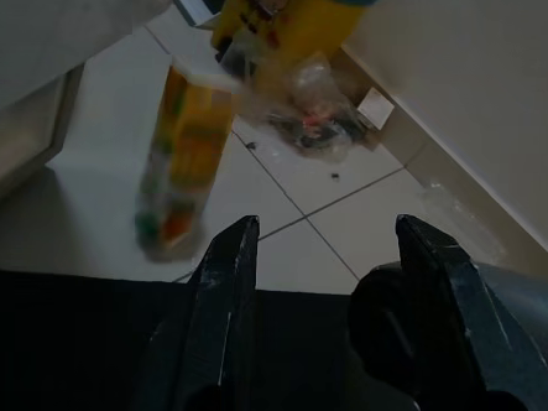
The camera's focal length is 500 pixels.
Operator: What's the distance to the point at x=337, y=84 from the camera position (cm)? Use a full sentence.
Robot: Seen from the camera, the point at x=337, y=84 lies at a depth of 102.7 cm.
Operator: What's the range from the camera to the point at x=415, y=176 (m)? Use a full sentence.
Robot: Measured from the camera, the point at x=415, y=176 is 1.095 m away.
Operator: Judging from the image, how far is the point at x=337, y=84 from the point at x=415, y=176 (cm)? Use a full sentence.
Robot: The direct distance between the point at x=337, y=84 and the point at x=415, y=176 works out to 27.1 cm.
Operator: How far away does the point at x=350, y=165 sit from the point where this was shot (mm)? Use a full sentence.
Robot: From the viewpoint of this photo, the point at x=350, y=165 is 1010 mm away.
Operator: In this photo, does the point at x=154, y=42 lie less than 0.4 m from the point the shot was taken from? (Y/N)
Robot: N
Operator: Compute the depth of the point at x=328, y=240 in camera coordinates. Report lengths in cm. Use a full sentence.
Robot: The point at x=328, y=240 has a depth from the camera of 85.2 cm.
